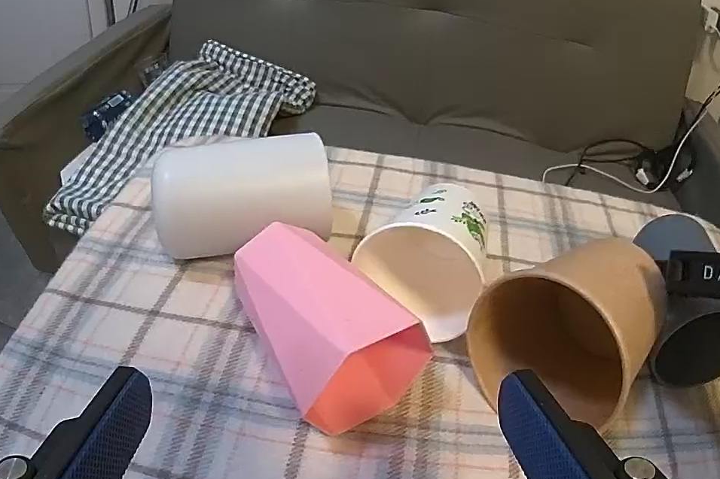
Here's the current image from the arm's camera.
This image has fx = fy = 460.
[request] If the white cup at (217,194) were spun around to face directly toward the pink hexagonal cup at (346,347), which side of the picture would it be facing, left or right?
[reply] right
[request] Assuming grippers parked at each side edge of the image and the closer one picks things up, will the left gripper pick up the blue-grey cup at (702,343)?
[reply] no
[request] When handing tools across in bottom-to-top image order, which of the white cup at (217,194) or the blue-grey cup at (702,343) passes over first?
[reply] the blue-grey cup
[request] Which way could the white cup at (217,194) slide in the image and risk hitting the pink hexagonal cup at (346,347), left or right?
[reply] right
[request] Assuming x increases rightward, does the blue-grey cup at (702,343) have a larger x-coordinate than the image's centre pixel?
[reply] yes
